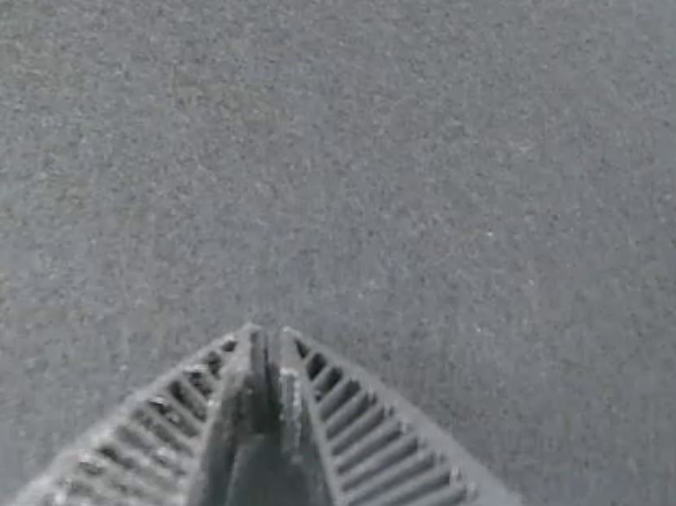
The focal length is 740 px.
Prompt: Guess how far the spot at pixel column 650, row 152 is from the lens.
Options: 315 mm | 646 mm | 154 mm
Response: 154 mm

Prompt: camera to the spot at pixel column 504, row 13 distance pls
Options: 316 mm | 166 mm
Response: 166 mm

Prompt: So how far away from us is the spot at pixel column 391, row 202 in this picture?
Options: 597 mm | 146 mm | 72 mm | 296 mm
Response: 146 mm

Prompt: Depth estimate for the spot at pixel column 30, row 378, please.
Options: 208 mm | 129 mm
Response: 129 mm

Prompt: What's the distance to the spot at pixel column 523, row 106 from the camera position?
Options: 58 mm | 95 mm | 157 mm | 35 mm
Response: 157 mm

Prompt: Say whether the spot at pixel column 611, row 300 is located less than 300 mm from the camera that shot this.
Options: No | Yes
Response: Yes

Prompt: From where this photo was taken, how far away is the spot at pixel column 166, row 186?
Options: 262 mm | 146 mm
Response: 146 mm

